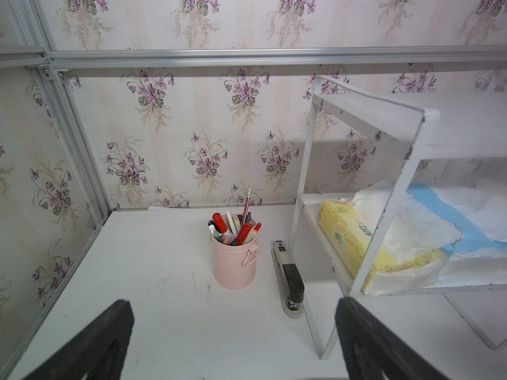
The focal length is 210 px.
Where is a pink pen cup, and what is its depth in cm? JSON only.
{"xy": [234, 259], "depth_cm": 39.0}
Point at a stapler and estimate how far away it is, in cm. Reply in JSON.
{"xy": [291, 287], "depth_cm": 37.5}
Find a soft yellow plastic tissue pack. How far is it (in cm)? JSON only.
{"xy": [342, 224], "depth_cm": 28.0}
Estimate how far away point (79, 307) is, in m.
0.404
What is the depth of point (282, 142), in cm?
61.4
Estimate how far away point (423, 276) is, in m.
0.234
